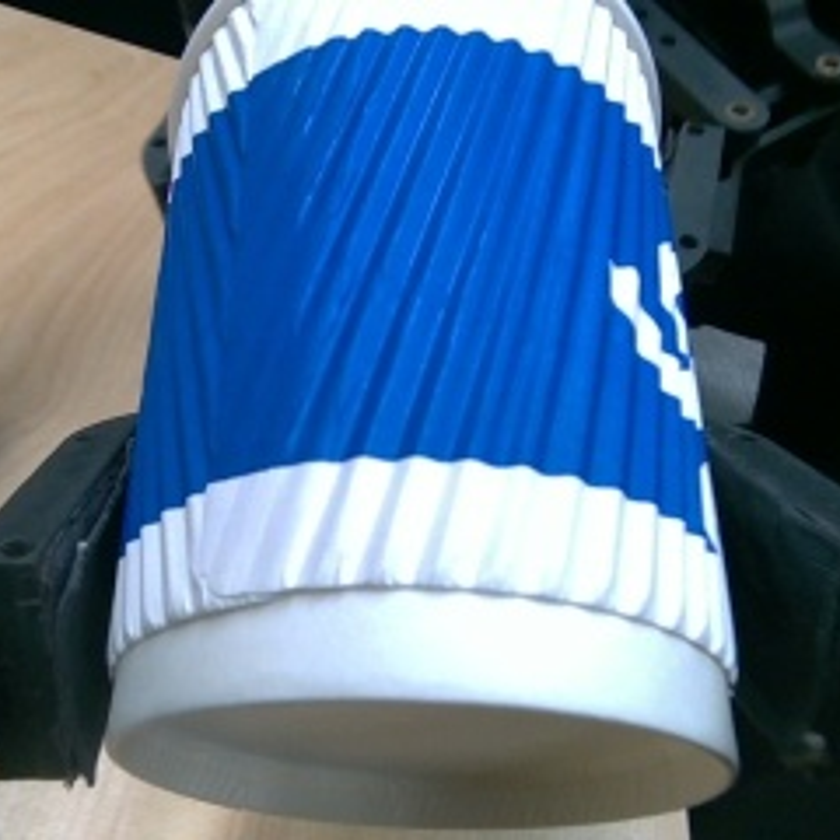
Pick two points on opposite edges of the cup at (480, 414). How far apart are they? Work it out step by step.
True span: about 5.2 cm
Endpoints: (141, 414), (701, 414)
Apparent span = 701 - 141 = 560 px
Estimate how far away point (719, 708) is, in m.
0.06
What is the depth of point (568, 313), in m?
0.06
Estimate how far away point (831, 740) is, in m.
0.07
